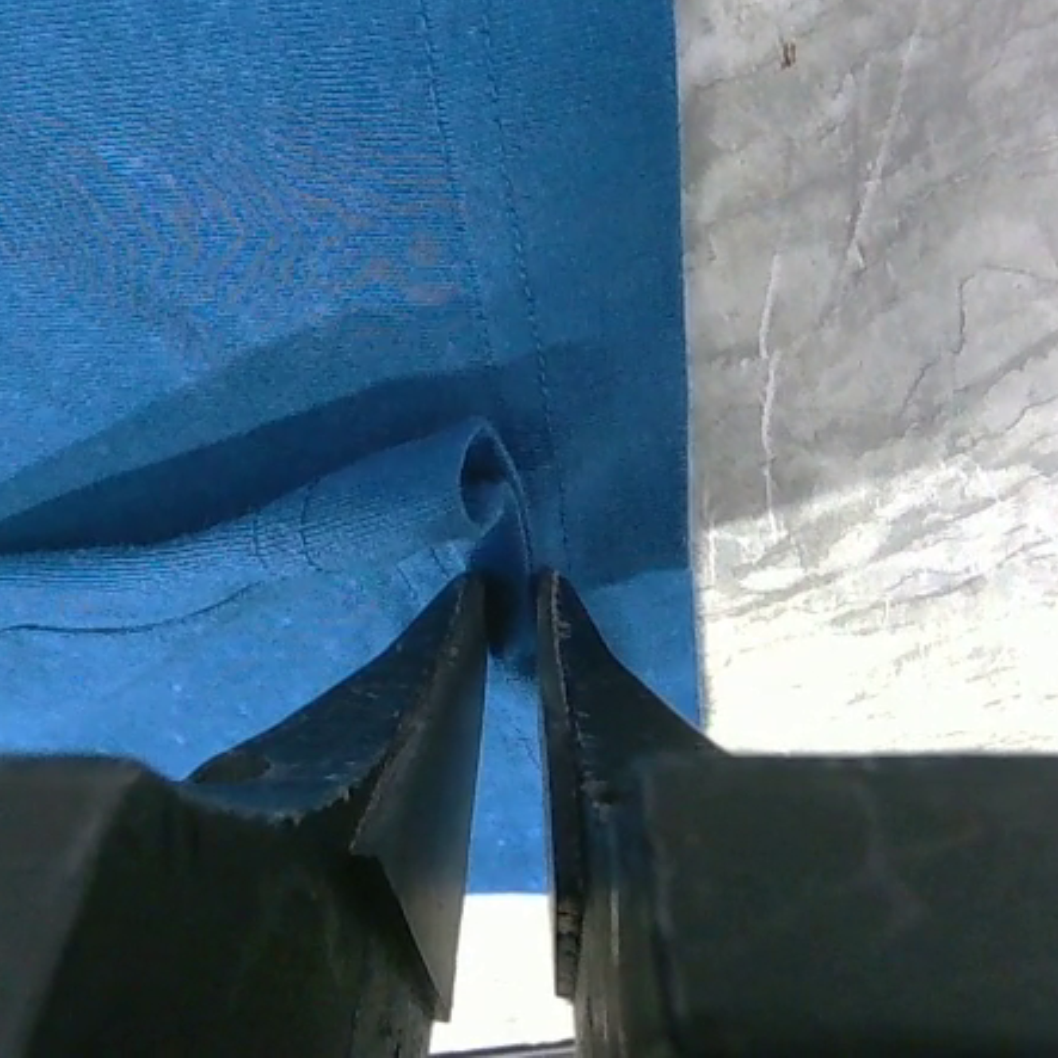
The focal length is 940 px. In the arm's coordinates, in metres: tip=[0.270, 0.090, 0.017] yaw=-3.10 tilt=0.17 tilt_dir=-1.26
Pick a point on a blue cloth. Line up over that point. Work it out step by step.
Blue cloth: at (223, 256)
Going straight down, the gripper lands at: (509, 587)
Error right in the image: about -0.035 m
Error up in the image: about 0.054 m
Image right, in the arm's axes = (cos(yaw), sin(yaw)) = (cos(-3.10), sin(-3.10)) = (-0.999, -0.042)
Image up, in the arm's axes = (-sin(yaw), cos(yaw)) = (0.042, -0.999)
Move = error right * image right + error up * image up = -0.035 * (-0.999, -0.042) + 0.054 * (0.042, -0.999) = (0.037, -0.052) m
New position = tip + move = (0.270, 0.090) + (0.037, -0.052) = (0.307, 0.038) m
Length of the move = sqrt(0.037^2 + (-0.052)^2) = 0.064 m
Lined up already (within 0.02 m)? 0.064 >= 0.02, so no
